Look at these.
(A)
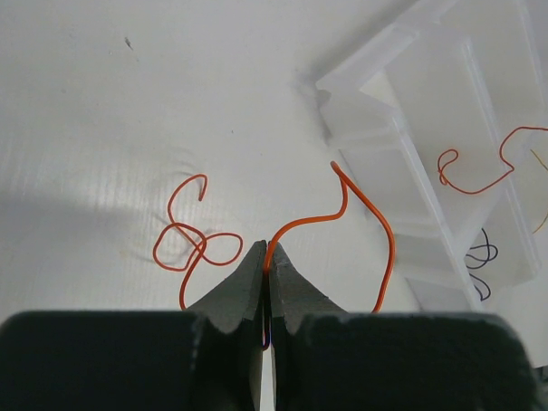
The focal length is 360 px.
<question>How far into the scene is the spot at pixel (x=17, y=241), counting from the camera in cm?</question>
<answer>Roughly 19 cm.</answer>
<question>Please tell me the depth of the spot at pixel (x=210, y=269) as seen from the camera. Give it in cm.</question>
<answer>Roughly 26 cm.</answer>
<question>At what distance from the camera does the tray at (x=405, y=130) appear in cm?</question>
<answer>Roughly 26 cm.</answer>
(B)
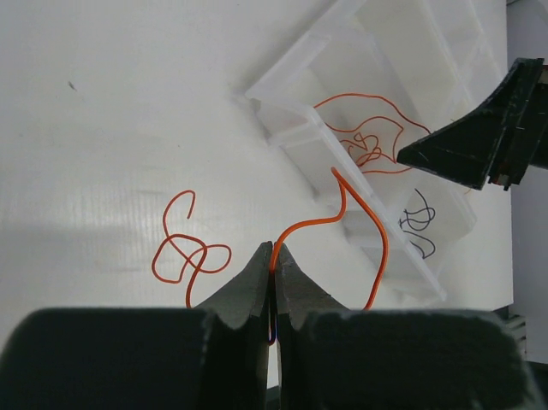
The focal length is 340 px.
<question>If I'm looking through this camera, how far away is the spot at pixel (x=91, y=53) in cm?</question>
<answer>Roughly 25 cm.</answer>
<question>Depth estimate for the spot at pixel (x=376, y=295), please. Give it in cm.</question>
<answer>Roughly 44 cm.</answer>
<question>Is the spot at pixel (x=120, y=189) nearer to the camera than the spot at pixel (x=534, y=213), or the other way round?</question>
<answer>The spot at pixel (x=120, y=189).</answer>
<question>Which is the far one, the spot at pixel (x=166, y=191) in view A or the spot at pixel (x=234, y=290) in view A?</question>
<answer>The spot at pixel (x=166, y=191) in view A.</answer>
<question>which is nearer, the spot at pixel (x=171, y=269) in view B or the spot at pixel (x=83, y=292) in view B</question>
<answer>The spot at pixel (x=83, y=292) in view B.</answer>
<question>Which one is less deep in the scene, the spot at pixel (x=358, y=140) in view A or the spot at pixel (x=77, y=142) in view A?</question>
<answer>The spot at pixel (x=77, y=142) in view A.</answer>
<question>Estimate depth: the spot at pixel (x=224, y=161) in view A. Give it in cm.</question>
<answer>Roughly 26 cm.</answer>
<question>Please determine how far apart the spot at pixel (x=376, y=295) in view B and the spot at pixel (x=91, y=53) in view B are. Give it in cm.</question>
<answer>Roughly 41 cm.</answer>
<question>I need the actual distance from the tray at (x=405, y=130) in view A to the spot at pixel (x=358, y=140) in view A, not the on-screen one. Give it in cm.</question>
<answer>Roughly 4 cm.</answer>
